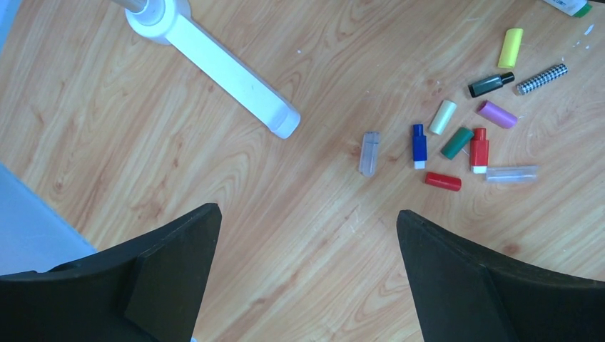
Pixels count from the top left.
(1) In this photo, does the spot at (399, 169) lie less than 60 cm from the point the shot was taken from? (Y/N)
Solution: Y.
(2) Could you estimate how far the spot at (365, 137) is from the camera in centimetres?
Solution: 29.6 cm.
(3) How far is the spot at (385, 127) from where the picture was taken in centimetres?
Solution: 29.7 cm.
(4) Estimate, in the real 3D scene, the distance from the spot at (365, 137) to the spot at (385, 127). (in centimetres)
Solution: 2.2 cm.
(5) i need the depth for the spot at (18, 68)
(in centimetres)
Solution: 38.0 cm.
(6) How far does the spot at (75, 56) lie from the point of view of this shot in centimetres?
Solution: 35.9 cm.
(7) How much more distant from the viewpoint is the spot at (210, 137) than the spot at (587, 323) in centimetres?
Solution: 28.9 cm.
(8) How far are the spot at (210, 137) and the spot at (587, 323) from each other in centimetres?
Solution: 33.4 cm.
